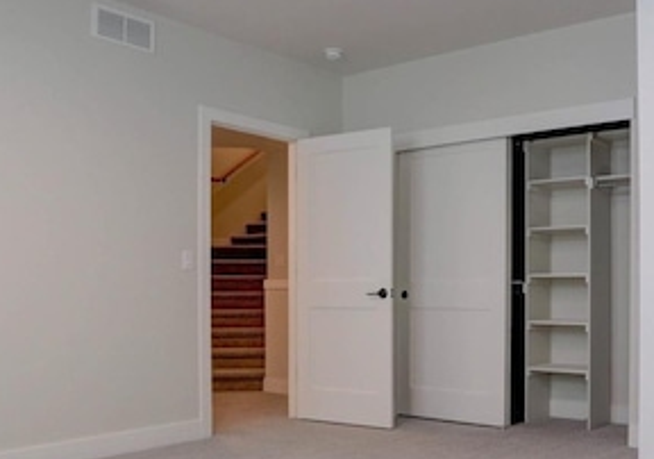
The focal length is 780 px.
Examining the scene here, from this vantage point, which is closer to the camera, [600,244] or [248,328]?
[600,244]

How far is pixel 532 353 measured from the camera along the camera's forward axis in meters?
5.19

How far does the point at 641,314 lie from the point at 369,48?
3041mm

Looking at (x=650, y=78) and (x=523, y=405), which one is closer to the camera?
(x=650, y=78)

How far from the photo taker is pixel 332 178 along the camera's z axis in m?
5.55

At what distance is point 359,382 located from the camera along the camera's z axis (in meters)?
5.23

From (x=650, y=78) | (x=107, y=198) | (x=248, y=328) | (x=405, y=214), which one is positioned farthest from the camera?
(x=248, y=328)

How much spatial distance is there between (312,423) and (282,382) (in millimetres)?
1867

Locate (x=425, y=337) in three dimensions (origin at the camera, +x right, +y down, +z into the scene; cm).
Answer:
(71, 78, 553)

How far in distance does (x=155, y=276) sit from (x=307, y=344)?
51.4 inches

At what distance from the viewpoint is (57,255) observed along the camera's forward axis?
14.2 ft

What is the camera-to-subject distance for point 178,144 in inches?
195

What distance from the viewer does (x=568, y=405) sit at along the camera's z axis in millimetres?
5183

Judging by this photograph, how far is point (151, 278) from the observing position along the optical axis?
15.5ft

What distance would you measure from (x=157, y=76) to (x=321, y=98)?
4.70 feet

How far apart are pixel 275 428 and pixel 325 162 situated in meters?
1.87

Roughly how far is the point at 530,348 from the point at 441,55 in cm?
211

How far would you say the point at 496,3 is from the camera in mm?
4541

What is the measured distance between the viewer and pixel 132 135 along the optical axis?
4724 millimetres

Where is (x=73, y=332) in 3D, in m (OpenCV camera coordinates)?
(-1.33, 0.57, 4.33)

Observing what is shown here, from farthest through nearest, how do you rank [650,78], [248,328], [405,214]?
[248,328], [405,214], [650,78]

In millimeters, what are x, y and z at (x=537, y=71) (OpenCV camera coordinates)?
(1355, -1000, 5055)

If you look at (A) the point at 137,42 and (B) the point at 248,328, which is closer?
(A) the point at 137,42
